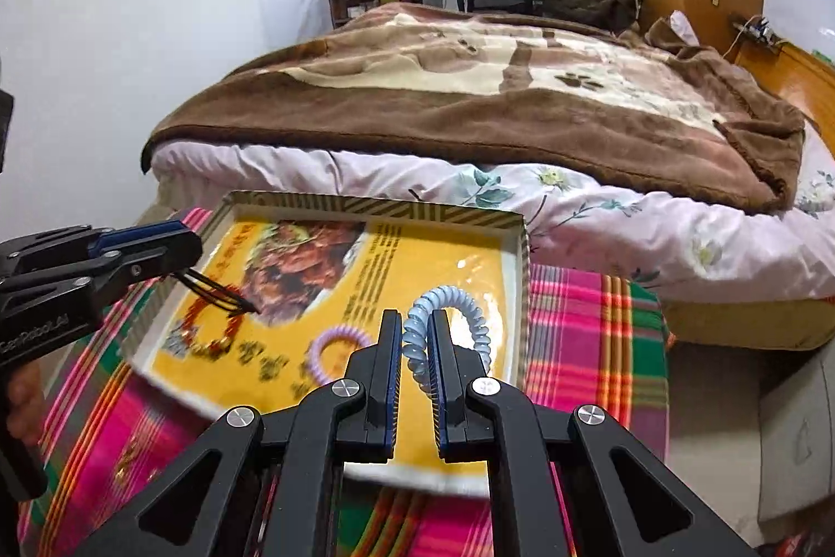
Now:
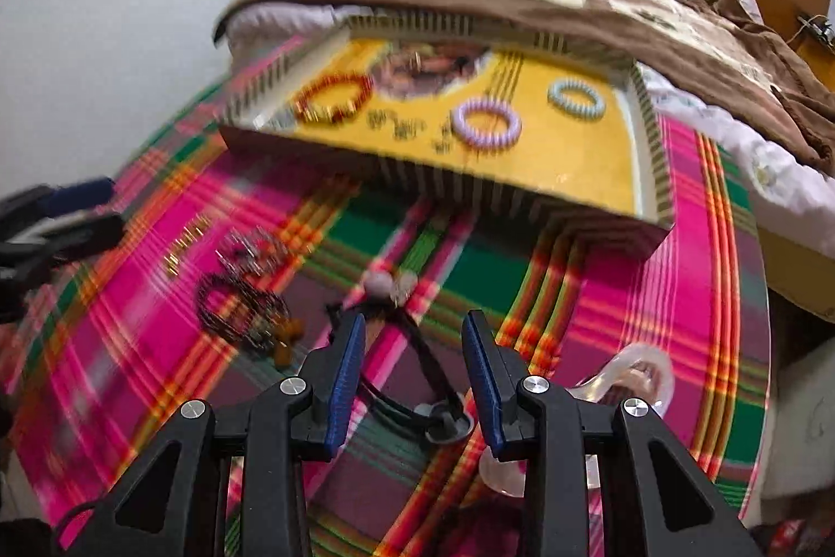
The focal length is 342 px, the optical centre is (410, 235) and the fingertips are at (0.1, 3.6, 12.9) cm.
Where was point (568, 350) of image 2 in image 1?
out of view
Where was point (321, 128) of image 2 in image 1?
[202, 359]
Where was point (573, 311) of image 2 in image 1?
[411, 548]
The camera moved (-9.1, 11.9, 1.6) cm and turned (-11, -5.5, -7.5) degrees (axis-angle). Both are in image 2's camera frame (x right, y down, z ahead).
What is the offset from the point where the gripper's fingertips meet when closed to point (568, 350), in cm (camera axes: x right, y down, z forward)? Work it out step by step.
In image 1: out of view, so can't triangulate
Depth by eye ≈ 14.7 cm
Right of the camera ≈ 7.7 cm
Down from the camera ≈ 5.6 cm
Offset = (right, down, depth) - fingertips = (7.7, 5.6, 14.7) - (0.1, 3.6, 12.9) = (7.6, 2.0, 1.8) cm
Between the fingers? no
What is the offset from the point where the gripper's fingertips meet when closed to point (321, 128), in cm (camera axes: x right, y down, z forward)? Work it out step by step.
In image 1: (202, 359)
Lens distortion: too large to triangulate
Depth by eye ≈ 25.3 cm
Right of the camera ≈ -7.0 cm
Down from the camera ≈ -8.5 cm
Offset = (right, down, depth) - fingertips = (-7.0, -8.5, 25.3) - (0.1, 3.6, 12.9) = (-7.1, -12.1, 12.4) cm
Between the fingers? no
